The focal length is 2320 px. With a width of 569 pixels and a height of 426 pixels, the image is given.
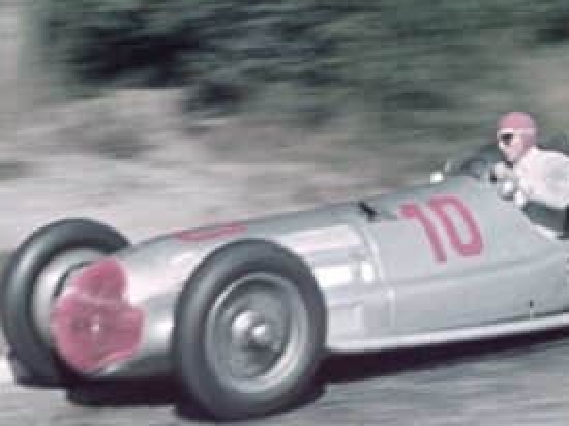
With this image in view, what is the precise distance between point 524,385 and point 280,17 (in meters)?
6.09

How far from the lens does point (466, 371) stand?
1007 centimetres

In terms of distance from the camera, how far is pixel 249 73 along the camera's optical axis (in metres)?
15.5

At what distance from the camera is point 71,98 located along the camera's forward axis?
15789 millimetres

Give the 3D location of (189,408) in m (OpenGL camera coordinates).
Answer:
(-0.39, -0.80, -9.53)

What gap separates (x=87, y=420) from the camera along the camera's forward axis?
9581mm

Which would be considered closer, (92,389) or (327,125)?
(92,389)

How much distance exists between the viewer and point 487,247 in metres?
9.84

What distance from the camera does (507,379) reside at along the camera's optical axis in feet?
32.3

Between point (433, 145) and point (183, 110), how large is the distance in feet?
5.95

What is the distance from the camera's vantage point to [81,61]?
53.7 ft

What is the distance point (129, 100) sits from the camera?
50.6 ft

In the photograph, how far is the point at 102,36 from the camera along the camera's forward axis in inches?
639

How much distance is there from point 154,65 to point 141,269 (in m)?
6.86

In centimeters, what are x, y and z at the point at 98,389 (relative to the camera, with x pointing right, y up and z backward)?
(-80, -76, -1012)

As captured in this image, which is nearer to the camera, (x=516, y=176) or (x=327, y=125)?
(x=516, y=176)

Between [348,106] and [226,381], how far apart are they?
19.8 ft

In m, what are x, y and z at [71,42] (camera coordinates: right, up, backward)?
(-1.49, 1.19, -16.26)

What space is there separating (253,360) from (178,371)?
1.34 ft

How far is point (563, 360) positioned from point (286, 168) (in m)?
4.26
